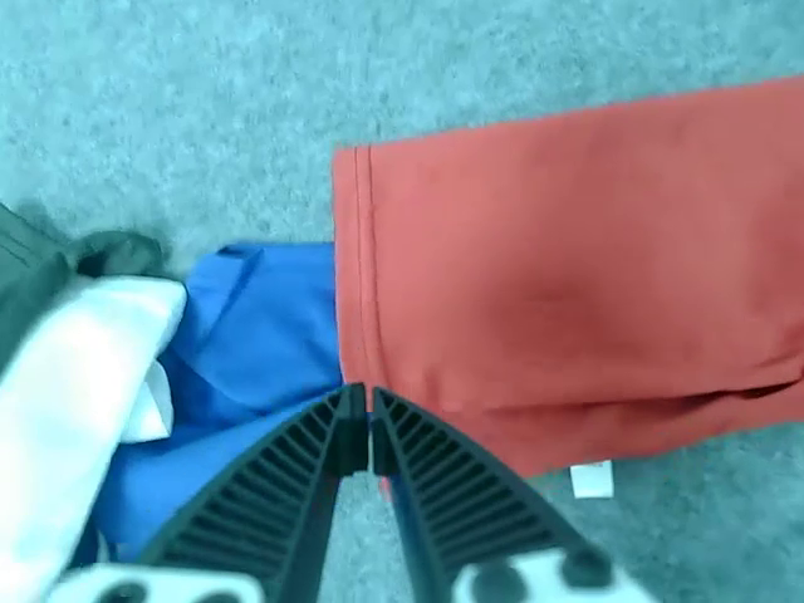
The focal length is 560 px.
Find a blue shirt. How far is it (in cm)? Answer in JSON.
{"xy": [253, 364], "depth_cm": 25.6}
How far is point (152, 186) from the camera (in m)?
0.302
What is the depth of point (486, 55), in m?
0.287
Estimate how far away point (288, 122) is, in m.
0.299
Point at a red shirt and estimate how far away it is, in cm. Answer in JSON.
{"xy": [565, 264], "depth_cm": 24.1}
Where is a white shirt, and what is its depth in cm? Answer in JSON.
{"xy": [76, 378], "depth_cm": 22.3}
